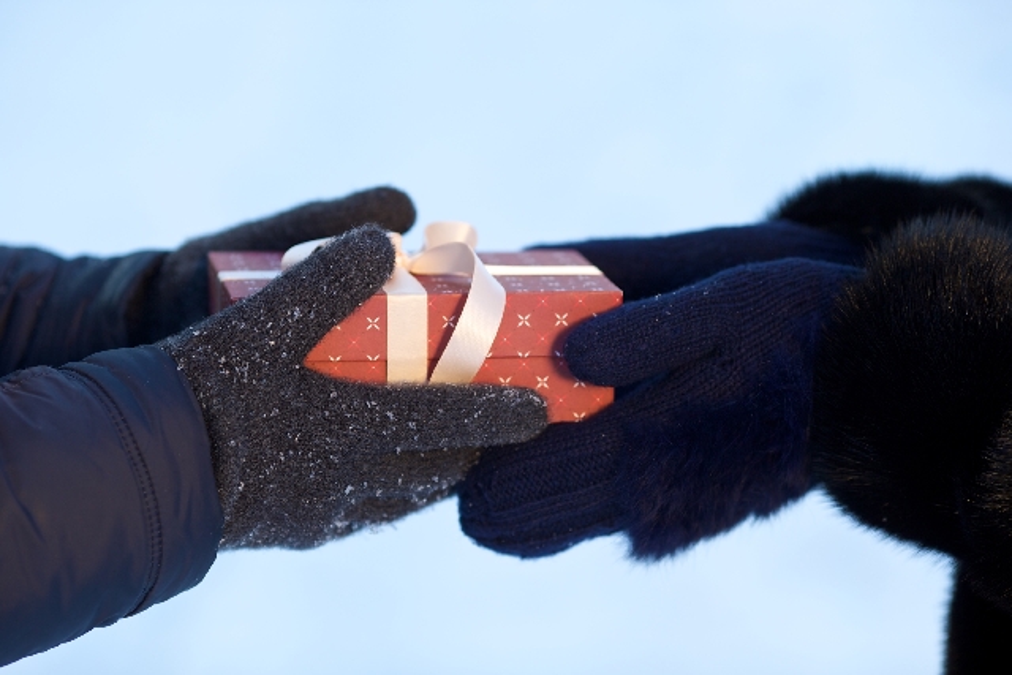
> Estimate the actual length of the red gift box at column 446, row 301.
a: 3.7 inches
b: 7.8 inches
b
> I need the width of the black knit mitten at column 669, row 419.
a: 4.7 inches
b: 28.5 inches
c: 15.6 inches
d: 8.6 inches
a
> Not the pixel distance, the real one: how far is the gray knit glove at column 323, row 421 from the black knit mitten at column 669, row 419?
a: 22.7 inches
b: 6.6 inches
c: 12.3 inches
b
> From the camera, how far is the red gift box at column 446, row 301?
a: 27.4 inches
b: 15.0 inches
a
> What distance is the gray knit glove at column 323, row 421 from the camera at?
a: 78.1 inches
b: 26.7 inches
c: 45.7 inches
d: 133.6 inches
b
